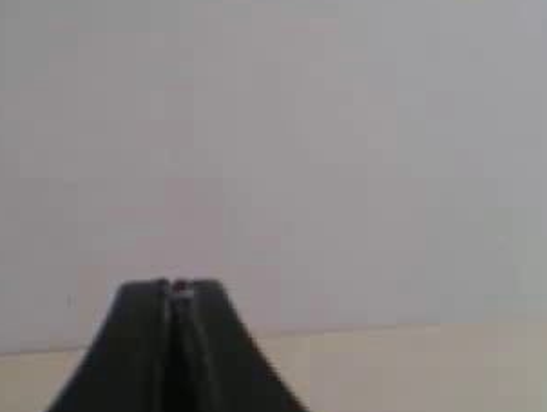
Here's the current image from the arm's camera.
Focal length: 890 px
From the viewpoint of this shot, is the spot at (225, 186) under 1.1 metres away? Yes.
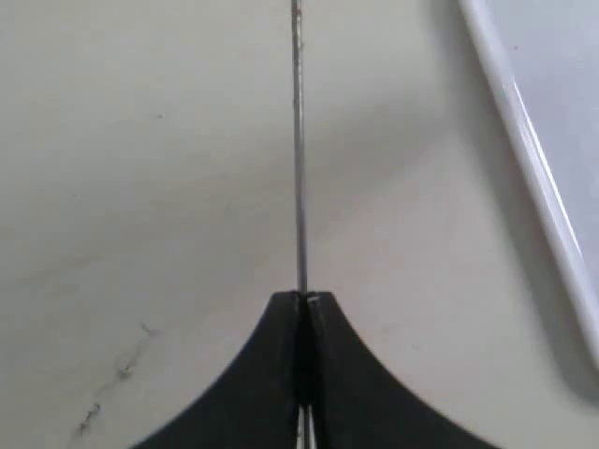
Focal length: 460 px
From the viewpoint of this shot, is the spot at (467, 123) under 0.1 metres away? No.
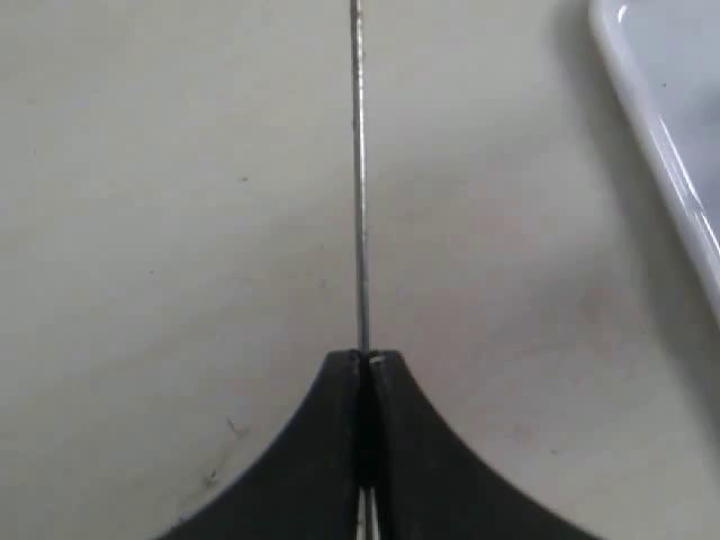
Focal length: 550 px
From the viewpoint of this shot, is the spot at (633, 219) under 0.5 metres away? Yes.
